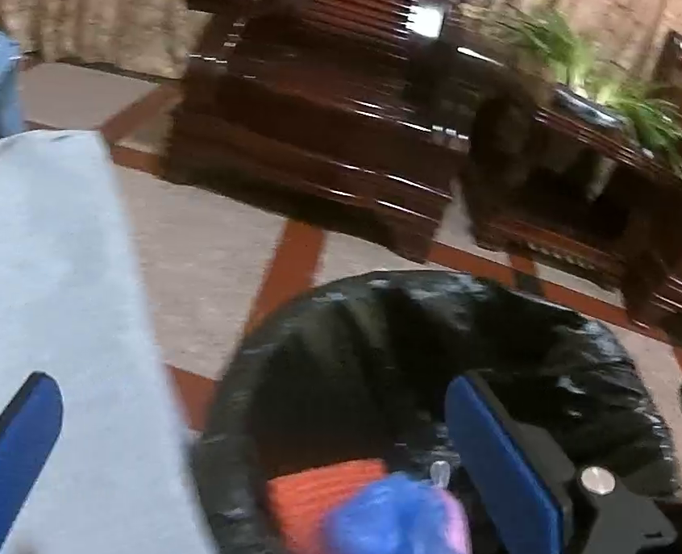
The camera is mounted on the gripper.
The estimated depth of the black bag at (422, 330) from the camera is 0.390 m.
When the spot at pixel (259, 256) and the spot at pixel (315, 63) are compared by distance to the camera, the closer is the spot at pixel (259, 256).
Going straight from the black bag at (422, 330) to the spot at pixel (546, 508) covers 0.320 m.
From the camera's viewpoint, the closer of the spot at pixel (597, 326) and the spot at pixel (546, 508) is the spot at pixel (546, 508).
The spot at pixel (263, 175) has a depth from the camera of 1.304 m.
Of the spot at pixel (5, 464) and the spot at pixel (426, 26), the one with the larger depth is the spot at pixel (426, 26).
